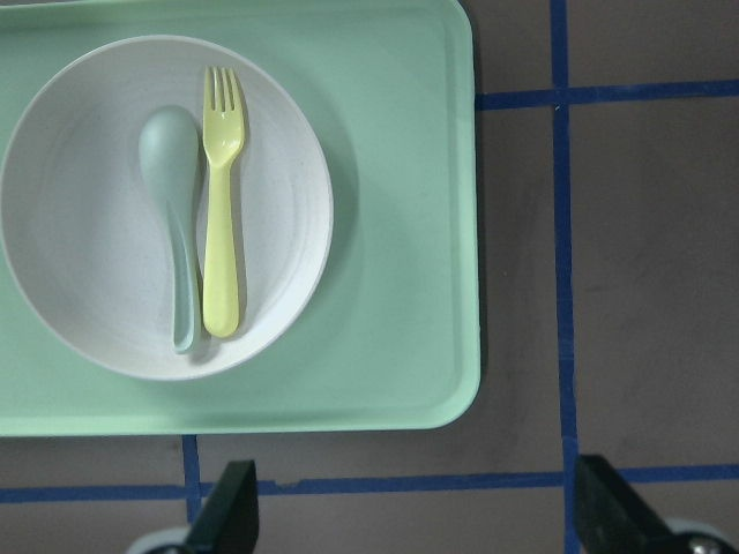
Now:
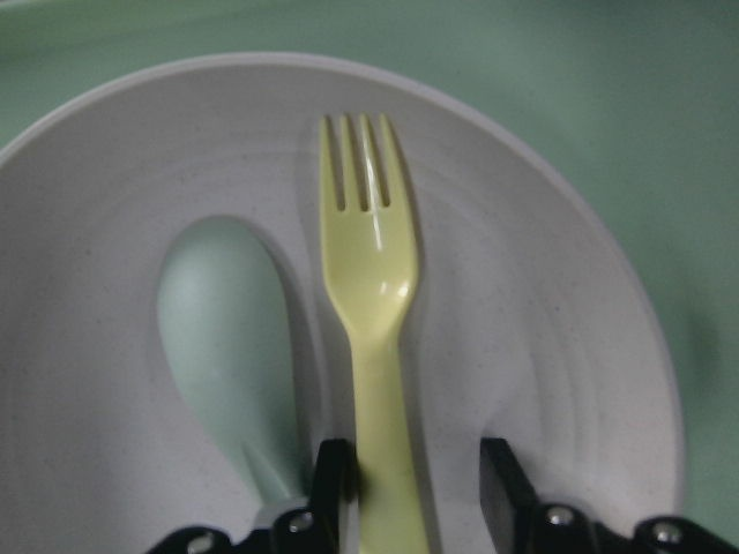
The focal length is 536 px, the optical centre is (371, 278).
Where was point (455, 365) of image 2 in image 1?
[259, 187]
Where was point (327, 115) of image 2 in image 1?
[209, 66]
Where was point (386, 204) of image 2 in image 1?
[232, 109]
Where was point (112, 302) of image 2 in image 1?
[105, 141]
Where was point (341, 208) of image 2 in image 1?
[213, 108]
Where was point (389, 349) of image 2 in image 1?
[227, 173]
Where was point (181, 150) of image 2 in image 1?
[145, 74]
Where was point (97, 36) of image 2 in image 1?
[113, 20]
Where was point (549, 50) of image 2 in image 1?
[315, 51]
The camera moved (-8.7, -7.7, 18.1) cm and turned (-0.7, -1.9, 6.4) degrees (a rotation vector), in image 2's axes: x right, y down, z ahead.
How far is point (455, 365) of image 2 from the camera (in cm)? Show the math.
Match in image 1: (259, 187)
Lens distortion: small
Without the rotation = (259, 187) rotated by (0.7, 1.9, -6.4) degrees = (267, 193)
Parallax in x = 267 - 455 = -188 px
Pixels from centre = 267 - 371 = -104 px
Depth = (focal length * move right - pixels from centre * move ahead) / parallax = (536 * (-8.7) - (-104) * 18.1) / (-188) = (-4663.2 - (-1882.4)) / (-188) = -2780.8 / (-188) = 14.8 cm
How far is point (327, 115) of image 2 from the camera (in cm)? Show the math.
Match in image 1: (209, 66)
Lens distortion: small
Without the rotation = (209, 66) rotated by (0.7, 1.9, -6.4) degrees = (205, 79)
Parallax in x = 205 - 327 = -122 px
Pixels from centre = 205 - 371 = -166 px
Depth = (focal length * move right - pixels from centre * move ahead) / parallax = (536 * (-8.7) - (-166) * 18.1) / (-122) = (-4663.2 - (-3004.6)) / (-122) = -1658.6 / (-122) = 13.6 cm
